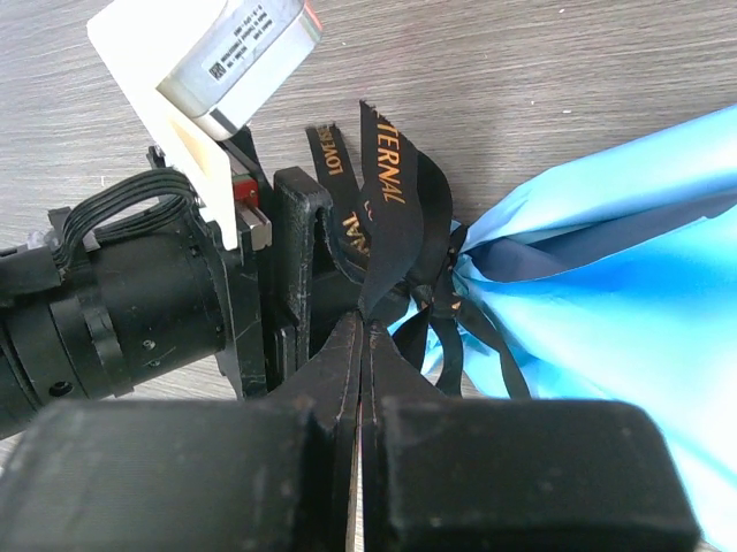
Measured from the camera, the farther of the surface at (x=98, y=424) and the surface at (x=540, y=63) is the surface at (x=540, y=63).
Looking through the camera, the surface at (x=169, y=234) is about 15.6 cm away.
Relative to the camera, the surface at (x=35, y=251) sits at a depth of 13.7 cm.
